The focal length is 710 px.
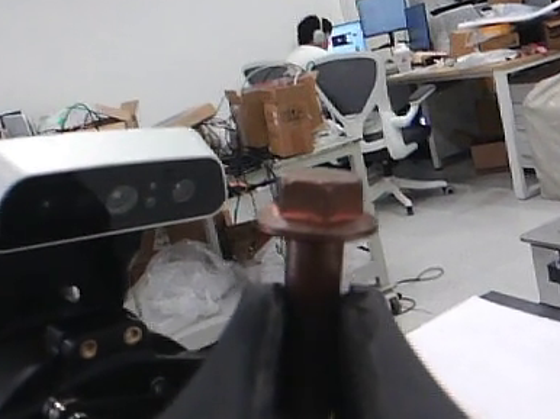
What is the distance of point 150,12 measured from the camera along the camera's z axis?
173.49 inches

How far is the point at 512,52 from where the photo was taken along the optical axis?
12.992 feet

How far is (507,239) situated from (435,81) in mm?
1416

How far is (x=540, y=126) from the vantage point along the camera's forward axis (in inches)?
141.31

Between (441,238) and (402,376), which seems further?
(441,238)

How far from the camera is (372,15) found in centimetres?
528.8

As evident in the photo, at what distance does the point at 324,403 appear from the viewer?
0.375 feet

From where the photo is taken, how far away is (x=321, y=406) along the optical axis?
0.114 m

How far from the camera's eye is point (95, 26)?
4.250m

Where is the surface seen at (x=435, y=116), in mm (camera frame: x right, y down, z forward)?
(1074, -637, 4777)

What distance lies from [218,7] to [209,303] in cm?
257.1

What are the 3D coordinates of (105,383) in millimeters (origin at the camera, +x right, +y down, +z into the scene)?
(-43, 43, 183)

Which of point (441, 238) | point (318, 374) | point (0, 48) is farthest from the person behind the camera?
point (0, 48)

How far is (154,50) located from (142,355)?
4449mm

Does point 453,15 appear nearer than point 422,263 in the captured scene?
No

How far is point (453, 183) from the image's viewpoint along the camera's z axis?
4518mm

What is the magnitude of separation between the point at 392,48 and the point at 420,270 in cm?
239.6

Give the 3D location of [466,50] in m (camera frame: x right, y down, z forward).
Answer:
(1.152, -0.984, 4.250)

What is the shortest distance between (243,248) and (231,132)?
1.825 feet

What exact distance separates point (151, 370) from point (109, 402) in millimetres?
13

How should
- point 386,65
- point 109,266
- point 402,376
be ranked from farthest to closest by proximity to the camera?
point 386,65, point 109,266, point 402,376

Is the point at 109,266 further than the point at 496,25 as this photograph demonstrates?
No

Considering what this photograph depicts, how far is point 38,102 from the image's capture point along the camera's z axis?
414.3 cm
